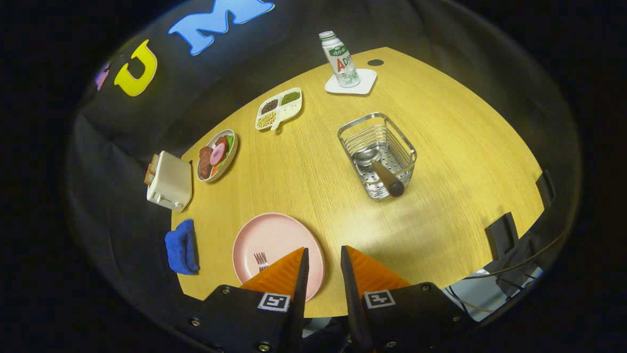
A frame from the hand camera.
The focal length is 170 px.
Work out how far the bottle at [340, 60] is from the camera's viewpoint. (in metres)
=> Approximately 0.325 metres.
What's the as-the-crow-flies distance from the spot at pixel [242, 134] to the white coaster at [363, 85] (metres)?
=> Approximately 0.406 metres.
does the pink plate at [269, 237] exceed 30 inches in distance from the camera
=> No.
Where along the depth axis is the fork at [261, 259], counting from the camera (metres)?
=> Approximately 0.294 metres.
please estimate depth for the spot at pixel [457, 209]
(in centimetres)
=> Approximately 19.8 centimetres.
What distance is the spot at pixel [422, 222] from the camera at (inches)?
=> Approximately 8.6 inches.
